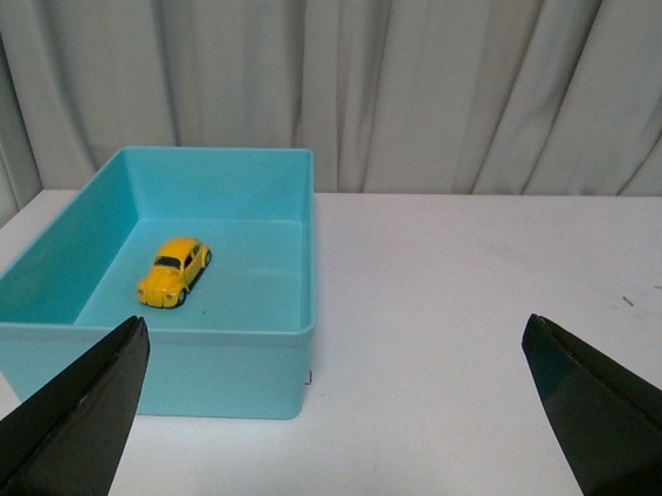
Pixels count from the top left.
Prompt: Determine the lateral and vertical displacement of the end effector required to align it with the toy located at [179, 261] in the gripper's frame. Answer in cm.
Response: left by 11.6 centimeters / down by 19.9 centimeters

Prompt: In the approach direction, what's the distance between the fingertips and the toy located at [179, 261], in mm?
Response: 309 millimeters

